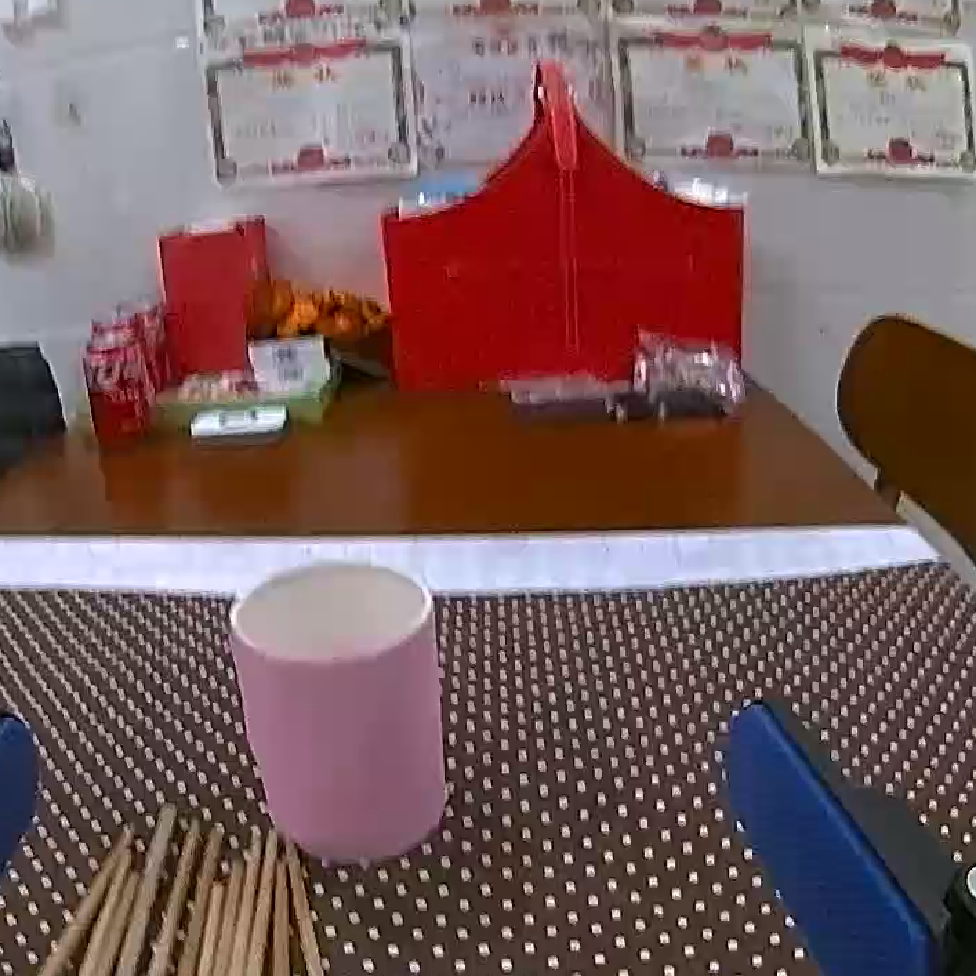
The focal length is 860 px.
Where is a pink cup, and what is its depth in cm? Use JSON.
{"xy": [349, 742], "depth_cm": 31.6}
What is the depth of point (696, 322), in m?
0.914
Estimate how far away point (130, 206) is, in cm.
113.8
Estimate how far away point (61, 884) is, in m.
0.331
